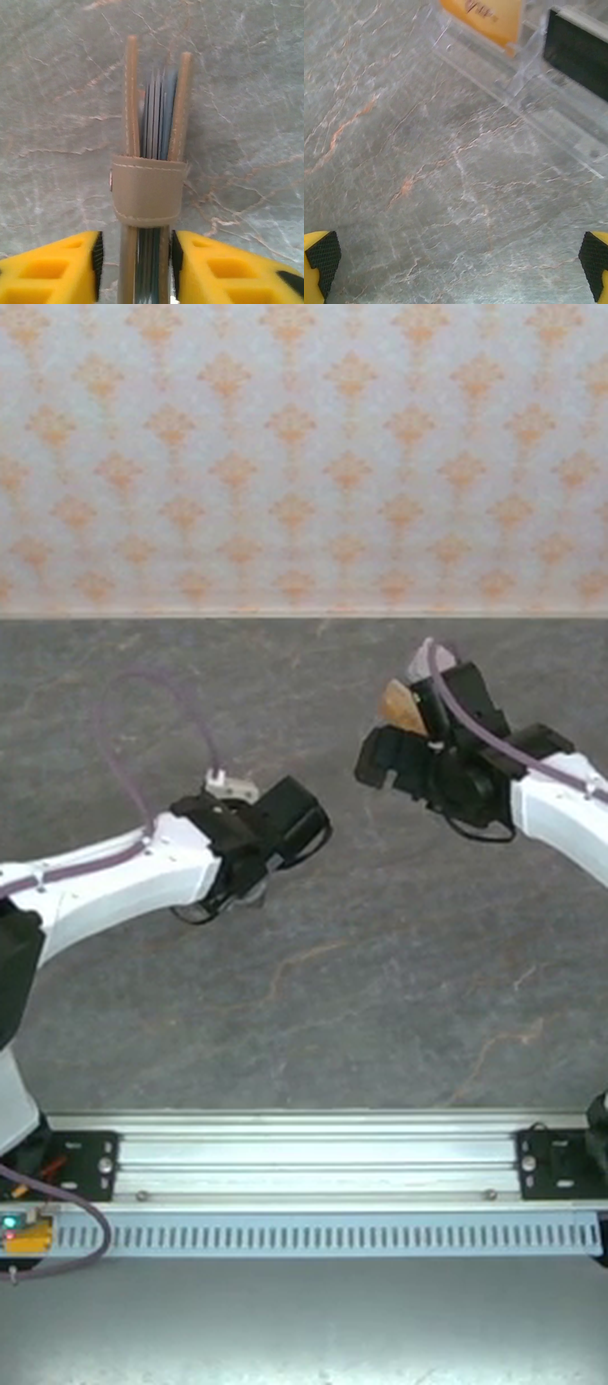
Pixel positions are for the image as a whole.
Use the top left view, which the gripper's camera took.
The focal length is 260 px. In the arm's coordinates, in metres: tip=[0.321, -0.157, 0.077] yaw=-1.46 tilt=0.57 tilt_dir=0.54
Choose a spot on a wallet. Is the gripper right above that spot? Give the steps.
Wallet: pixel (149, 188)
Where the gripper would land: (136, 243)
Offset right in the picture ≈ 0.006 m
Offset up in the picture ≈ 0.020 m
Picture right, in the arm's axes = (cos(yaw), sin(yaw)) = (cos(-1.46), sin(-1.46)) = (0.111, -0.994)
Picture up, in the arm's axes = (-sin(yaw), cos(yaw)) = (0.994, 0.111)
Move = offset right · picture right + offset up · picture up = 0.006 · (0.111, -0.994) + 0.020 · (0.994, 0.111) = (0.021, -0.004) m
Target = tip + move = (0.321, -0.157) + (0.021, -0.004) = (0.342, -0.161) m
Distance to move = √(0.021² + (-0.004)²) = 0.021 m
Lined up (within 0.02 m)? 0.021 ≥ 0.02, so no
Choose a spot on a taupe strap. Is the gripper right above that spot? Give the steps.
Taupe strap: pixel (148, 207)
Where the gripper would land: (136, 243)
Offset right in the picture ≈ 0.006 m
Offset up in the picture ≈ 0.014 m
Picture right, in the arm's axes = (cos(yaw), sin(yaw)) = (cos(-1.46), sin(-1.46)) = (0.111, -0.994)
Picture up, in the arm's axes = (-sin(yaw), cos(yaw)) = (0.994, 0.111)
Move = offset right · picture right + offset up · picture up = 0.006 · (0.111, -0.994) + 0.014 · (0.994, 0.111) = (0.015, -0.004) m
Target = tip + move = (0.321, -0.157) + (0.015, -0.004) = (0.336, -0.161) m
Distance to move = √(0.015² + (-0.004)²) = 0.016 m
Lined up (within 0.02 m)? 0.016 < 0.02, so yes
